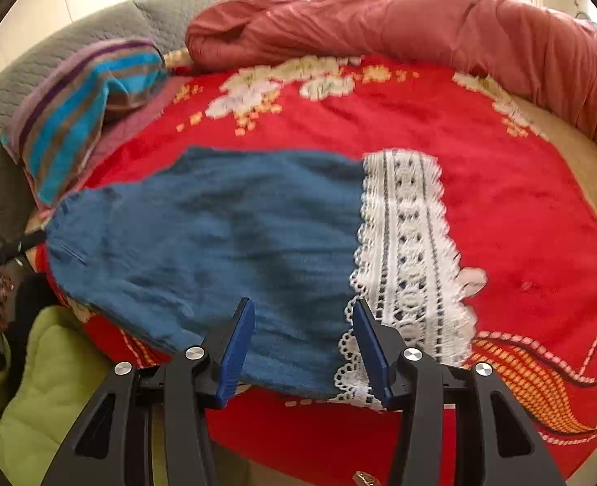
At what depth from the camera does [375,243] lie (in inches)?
6.60

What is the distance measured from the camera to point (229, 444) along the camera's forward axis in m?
0.115

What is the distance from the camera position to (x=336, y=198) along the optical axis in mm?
203

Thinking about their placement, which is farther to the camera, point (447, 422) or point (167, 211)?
point (167, 211)

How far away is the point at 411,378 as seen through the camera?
66 mm

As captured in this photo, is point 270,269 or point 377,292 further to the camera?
point 270,269

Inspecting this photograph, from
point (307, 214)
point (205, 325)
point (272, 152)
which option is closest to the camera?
point (205, 325)

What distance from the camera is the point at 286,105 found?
0.371 m

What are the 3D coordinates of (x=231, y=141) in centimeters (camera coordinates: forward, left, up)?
(32.9, 9.6, 14.5)

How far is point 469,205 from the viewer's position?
17.8 cm

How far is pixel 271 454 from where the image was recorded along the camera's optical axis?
4.25 inches

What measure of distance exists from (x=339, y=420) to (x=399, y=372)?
0.237 ft

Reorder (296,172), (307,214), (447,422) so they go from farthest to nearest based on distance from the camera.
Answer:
(296,172) → (307,214) → (447,422)

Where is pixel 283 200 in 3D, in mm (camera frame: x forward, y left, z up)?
(214, 13, 36)

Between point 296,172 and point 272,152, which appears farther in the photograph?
point 272,152

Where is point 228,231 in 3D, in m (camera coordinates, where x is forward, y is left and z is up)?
(0.204, 0.058, 0.010)

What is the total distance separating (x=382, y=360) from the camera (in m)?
0.075

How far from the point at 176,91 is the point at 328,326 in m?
0.824

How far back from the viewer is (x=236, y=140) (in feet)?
1.068

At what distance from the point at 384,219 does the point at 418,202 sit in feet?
0.102

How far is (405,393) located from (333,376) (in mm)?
66

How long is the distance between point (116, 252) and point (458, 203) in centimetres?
34.7

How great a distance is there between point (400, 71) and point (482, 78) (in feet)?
0.671
